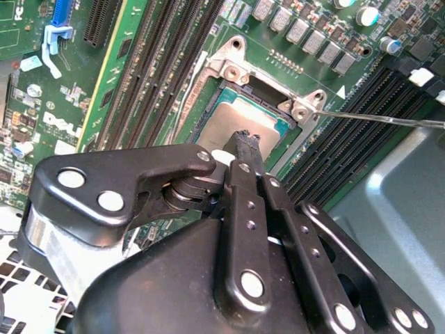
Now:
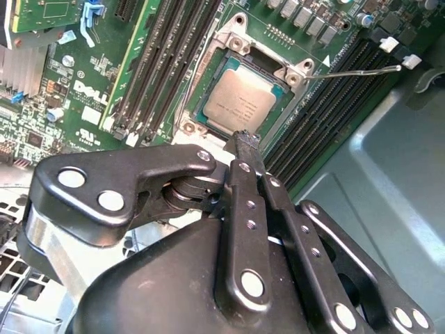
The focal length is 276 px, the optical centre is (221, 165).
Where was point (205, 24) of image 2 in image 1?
[195, 48]
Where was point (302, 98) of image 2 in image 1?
[311, 134]
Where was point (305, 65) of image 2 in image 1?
[316, 96]
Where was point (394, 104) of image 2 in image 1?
[422, 141]
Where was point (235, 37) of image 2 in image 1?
[231, 66]
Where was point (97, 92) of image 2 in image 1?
[71, 125]
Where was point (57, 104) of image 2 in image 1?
[24, 137]
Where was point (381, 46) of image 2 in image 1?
[411, 78]
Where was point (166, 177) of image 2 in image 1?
on the gripper
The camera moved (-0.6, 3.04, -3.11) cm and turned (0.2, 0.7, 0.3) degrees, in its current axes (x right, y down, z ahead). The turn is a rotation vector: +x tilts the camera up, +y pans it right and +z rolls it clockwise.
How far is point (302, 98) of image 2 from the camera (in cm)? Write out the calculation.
Same point in image 1: (311, 134)
Lens distortion: small
Corrected for the turn = (311, 134) rotated by (-0.2, -0.7, -0.3) degrees = (307, 135)
Parallax in y = 135 - 98 = 37 px
Pixels from centre = 135 - 165 = -30 px
Depth = (focal length · move down - pixels from centre · move ahead) / parallax = (276 · 3.04 - (-30) · (-3.11)) / 37 = (839.04 - 93.3) / 37 = 745.74 / 37 = 20.2 cm
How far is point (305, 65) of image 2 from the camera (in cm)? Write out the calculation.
Same point in image 1: (316, 96)
Lens distortion: small
Corrected for the turn = (316, 96) rotated by (-0.2, -0.7, -0.3) degrees = (312, 97)
Parallax in y = 97 - 65 = 32 px
Pixels from centre = 97 - 165 = -68 px
Depth = (focal length · move down - pixels from centre · move ahead) / parallax = (276 · 3.04 - (-68) · (-3.11)) / 32 = (839.04 - 211.48) / 32 = 627.56 / 32 = 19.6 cm
